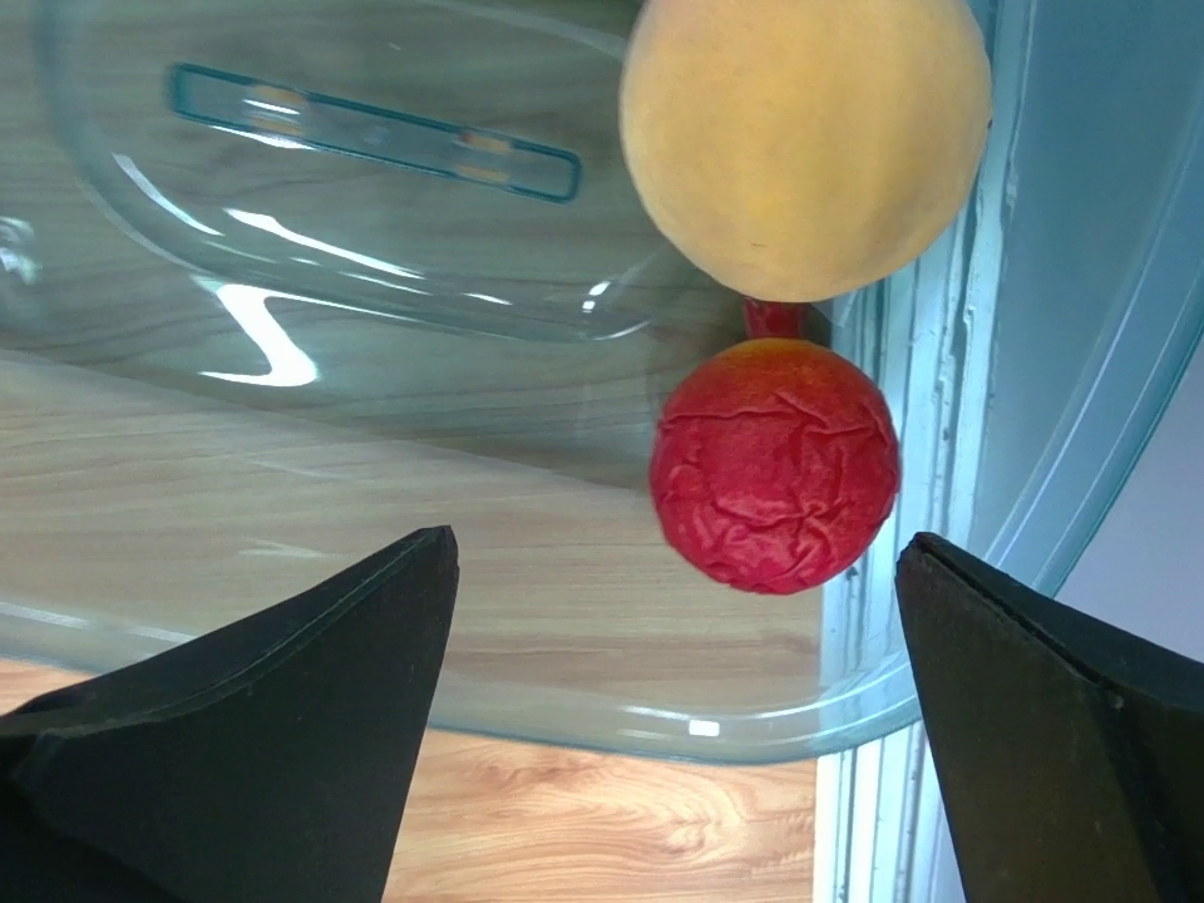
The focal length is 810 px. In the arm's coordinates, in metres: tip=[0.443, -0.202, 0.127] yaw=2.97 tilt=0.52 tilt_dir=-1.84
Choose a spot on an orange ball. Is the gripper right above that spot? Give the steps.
Orange ball: pixel (805, 137)
Spot straight below the gripper: (661, 435)
Gap right in the picture: about 0.027 m
Gap up in the picture: about 0.070 m
Picture right, in the arm's axes = (cos(yaw), sin(yaw)) = (cos(2.97), sin(2.97)) = (-0.985, 0.171)
Picture up, in the arm's axes = (-sin(yaw), cos(yaw)) = (-0.171, -0.985)
Move = gap right * picture right + gap up * picture up = 0.027 * (-0.985, 0.171) + 0.070 * (-0.171, -0.985) = (-0.039, -0.064) m
Goal = tip + move = (0.443, -0.202) + (-0.039, -0.064) = (0.404, -0.266) m
Distance to move = sqrt((-0.039)^2 + (-0.064)^2) = 0.075 m
Lined up (within 0.02 m)? 0.075 >= 0.02, so no
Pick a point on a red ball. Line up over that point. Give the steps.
Red ball: pixel (774, 464)
Spot straight below the gripper: (661, 435)
Gap right in the picture: about 0.026 m
Gap up in the picture: about -0.003 m
Picture right, in the arm's axes = (cos(yaw), sin(yaw)) = (cos(2.97), sin(2.97)) = (-0.985, 0.171)
Picture up, in the arm's axes = (-sin(yaw), cos(yaw)) = (-0.171, -0.985)
Move = gap right * picture right + gap up * picture up = 0.026 * (-0.985, 0.171) + (-0.003) * (-0.171, -0.985) = (-0.025, 0.007) m
Goal = tip + move = (0.443, -0.202) + (-0.025, 0.007) = (0.418, -0.195) m
Distance to move = sqrt((-0.025)^2 + 0.007^2) = 0.026 m
Lined up before moving (within 0.02 m)? 0.026 >= 0.02, so no
